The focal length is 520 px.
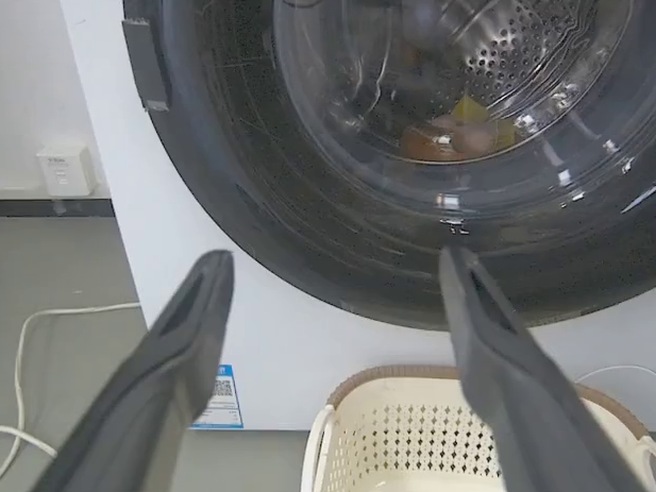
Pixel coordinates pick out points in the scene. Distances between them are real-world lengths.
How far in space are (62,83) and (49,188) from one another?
0.230 meters

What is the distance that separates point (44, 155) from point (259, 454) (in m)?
0.762

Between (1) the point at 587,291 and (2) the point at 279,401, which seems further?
(2) the point at 279,401

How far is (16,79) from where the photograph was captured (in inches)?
38.25

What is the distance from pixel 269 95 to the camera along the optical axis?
0.394 m

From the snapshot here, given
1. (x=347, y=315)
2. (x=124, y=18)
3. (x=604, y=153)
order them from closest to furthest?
(x=124, y=18) < (x=604, y=153) < (x=347, y=315)

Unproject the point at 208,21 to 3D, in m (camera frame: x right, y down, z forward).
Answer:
(-0.081, -0.153, 0.350)

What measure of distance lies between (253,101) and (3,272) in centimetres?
82.1

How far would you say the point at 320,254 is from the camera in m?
0.432

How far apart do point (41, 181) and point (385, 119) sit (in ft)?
3.042

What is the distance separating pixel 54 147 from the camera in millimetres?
1040

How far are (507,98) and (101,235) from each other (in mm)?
891

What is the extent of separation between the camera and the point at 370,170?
0.450m

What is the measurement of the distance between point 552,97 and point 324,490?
1.267ft

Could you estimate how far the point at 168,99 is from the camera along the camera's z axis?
1.189ft

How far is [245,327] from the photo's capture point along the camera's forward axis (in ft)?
1.726

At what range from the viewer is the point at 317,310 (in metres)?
0.512

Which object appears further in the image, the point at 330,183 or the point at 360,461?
the point at 360,461

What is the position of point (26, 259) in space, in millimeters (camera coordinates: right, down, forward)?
(-579, 27, 1009)

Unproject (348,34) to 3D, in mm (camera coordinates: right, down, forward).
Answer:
(16, -163, 395)

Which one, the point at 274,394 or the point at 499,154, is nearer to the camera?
the point at 499,154

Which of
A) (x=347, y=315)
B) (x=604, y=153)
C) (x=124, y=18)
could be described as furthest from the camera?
(x=347, y=315)

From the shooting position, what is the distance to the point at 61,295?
2.975ft
